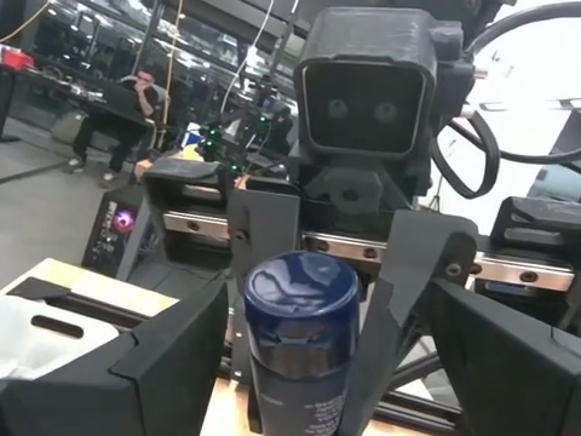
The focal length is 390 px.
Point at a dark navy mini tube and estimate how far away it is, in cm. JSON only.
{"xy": [303, 285], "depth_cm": 9.5}
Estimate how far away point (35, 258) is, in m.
2.256
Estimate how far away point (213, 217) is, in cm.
18.0
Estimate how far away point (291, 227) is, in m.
0.148
